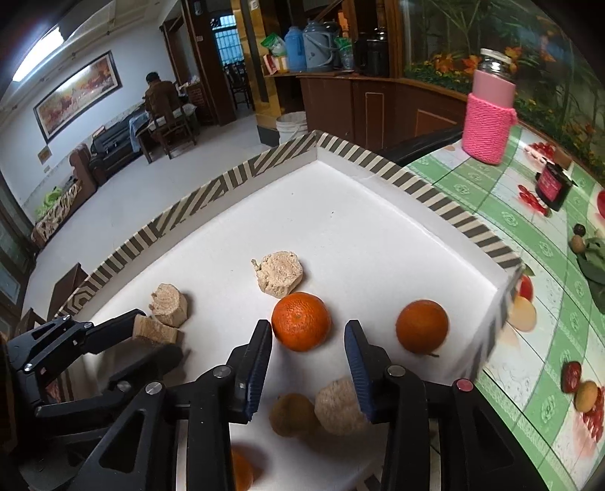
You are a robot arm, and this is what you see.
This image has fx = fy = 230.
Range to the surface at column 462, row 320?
~130 mm.
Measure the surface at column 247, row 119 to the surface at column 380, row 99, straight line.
~2506 mm.
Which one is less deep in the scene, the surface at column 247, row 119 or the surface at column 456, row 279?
The surface at column 456, row 279.
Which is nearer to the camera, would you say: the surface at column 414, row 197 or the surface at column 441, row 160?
The surface at column 414, row 197.
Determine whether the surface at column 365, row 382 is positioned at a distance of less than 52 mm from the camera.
No.
